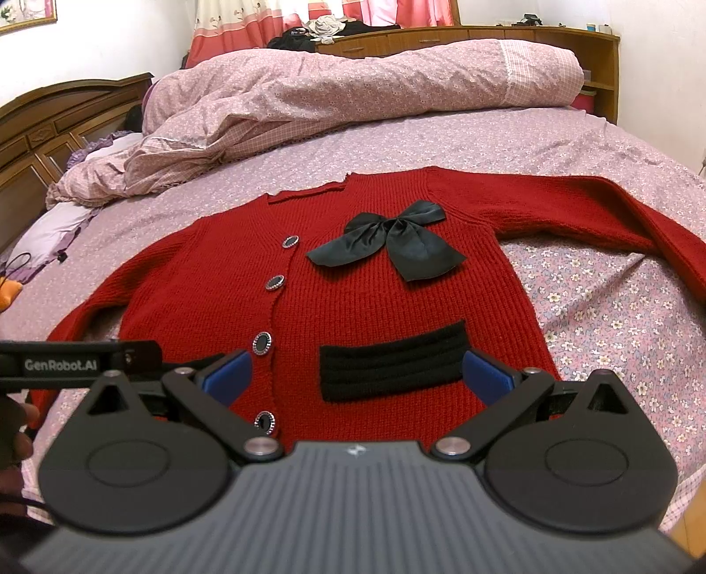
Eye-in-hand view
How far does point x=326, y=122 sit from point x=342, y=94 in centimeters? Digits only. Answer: 7.9
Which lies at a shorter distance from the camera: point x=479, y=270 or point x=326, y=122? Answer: point x=479, y=270
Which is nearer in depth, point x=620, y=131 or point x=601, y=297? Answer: point x=601, y=297
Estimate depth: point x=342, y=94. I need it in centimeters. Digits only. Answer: 70.1
